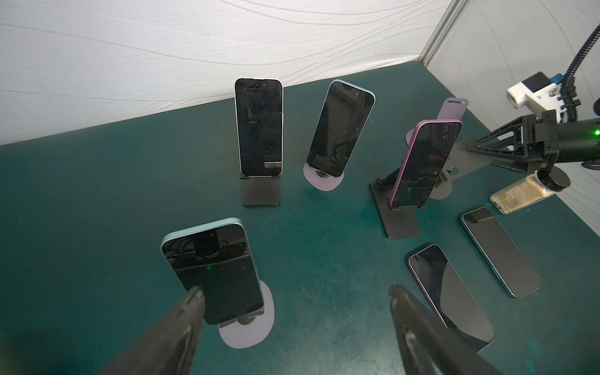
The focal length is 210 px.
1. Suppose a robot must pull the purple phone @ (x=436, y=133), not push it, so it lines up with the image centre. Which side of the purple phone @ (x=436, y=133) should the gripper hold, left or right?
left
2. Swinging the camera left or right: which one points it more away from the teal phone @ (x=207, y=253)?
right
